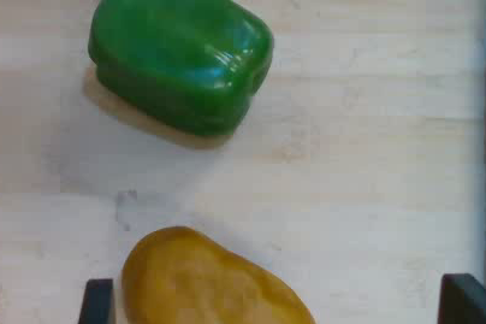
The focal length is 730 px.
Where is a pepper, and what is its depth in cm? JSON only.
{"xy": [179, 47], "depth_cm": 34.0}
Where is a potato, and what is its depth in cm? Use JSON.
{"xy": [220, 317], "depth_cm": 30.8}
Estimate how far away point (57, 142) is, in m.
0.400
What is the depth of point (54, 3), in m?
0.426
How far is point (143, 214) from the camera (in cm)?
38.2
